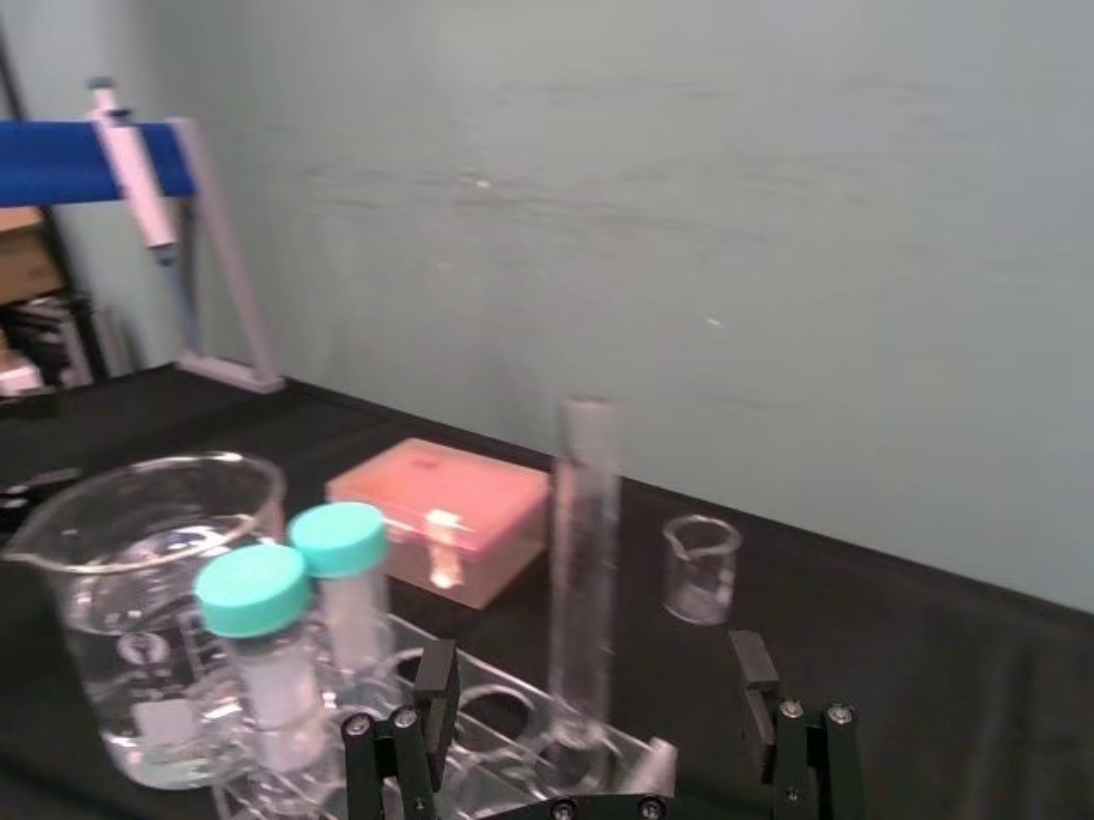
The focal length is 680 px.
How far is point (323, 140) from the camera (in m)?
1.003
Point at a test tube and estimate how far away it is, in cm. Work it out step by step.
Position in the image: (587, 465)
Opposite edges: (553, 590), (613, 592)
Size in pixels = √((613 - 553)² + (592 - 590)²) = 60 px
Actual size ≈ 1.9 cm
Depth = focal length × actual size / size in pixels = 680 × 1.9 / 60 = 21.5 cm
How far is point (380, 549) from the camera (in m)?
0.253
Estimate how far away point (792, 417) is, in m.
0.745
